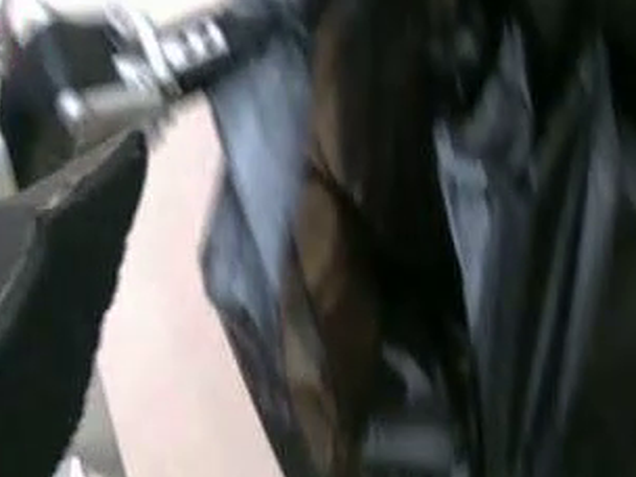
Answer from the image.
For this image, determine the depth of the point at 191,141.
Maybe 25.3 inches.

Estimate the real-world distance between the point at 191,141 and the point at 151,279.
Somewhere around 5.6 inches.

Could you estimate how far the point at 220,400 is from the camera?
Maybe 28.3 inches.

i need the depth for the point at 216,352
27.6 inches from the camera.

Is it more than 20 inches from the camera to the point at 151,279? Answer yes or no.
yes

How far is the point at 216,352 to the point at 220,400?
I'd say 1.7 inches.

